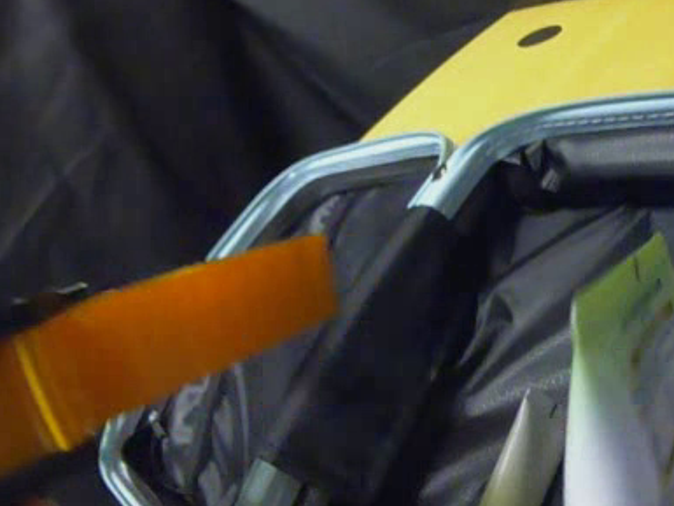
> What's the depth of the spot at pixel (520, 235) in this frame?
0.326 m
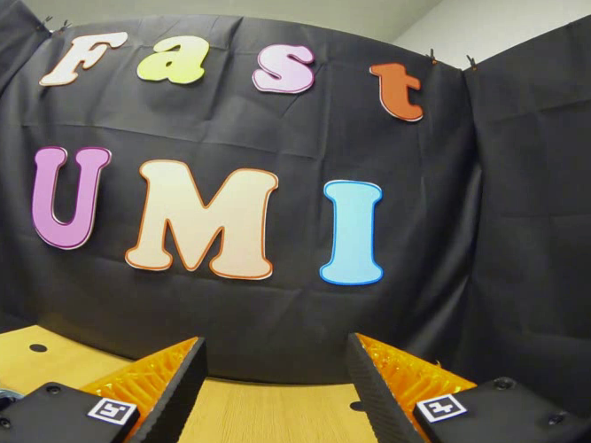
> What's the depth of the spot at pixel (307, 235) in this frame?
0.710 m
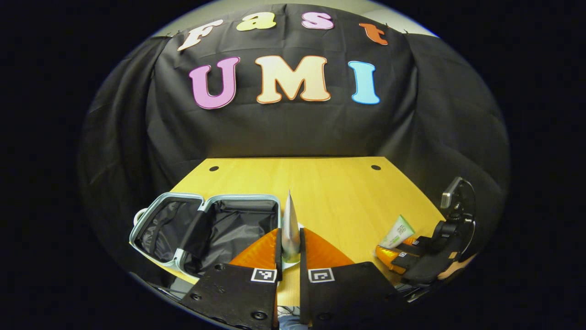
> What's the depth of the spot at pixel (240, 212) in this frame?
0.398 m
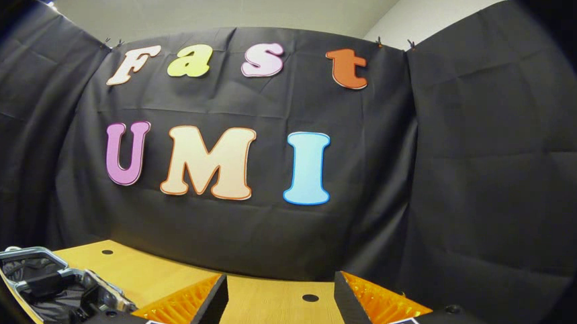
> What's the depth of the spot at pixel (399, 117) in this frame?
0.877 m
